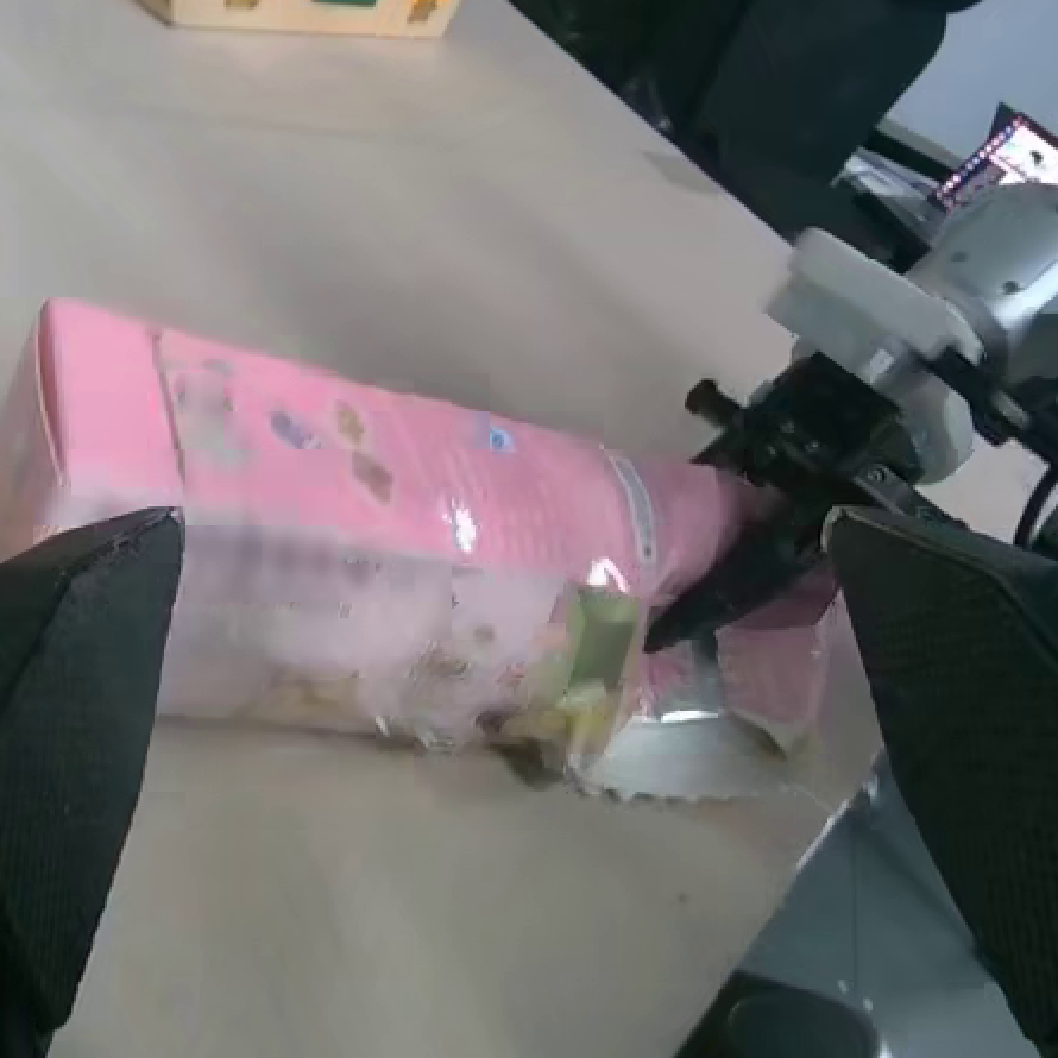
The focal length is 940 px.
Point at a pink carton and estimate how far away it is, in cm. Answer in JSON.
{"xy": [395, 552], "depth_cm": 17.4}
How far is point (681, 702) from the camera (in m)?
0.26
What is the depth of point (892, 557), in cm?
9.1
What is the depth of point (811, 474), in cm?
25.3
